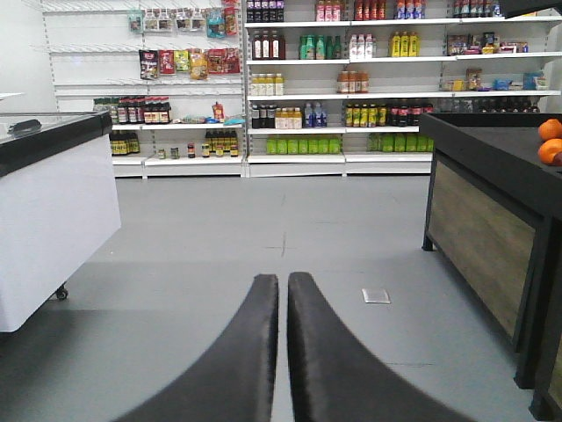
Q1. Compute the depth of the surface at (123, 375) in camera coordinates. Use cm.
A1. I'd estimate 149.6 cm.

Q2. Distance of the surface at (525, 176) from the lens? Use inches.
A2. It's about 47.5 in away.

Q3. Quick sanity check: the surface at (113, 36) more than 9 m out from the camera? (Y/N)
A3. N.

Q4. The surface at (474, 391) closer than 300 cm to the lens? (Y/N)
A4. Y.

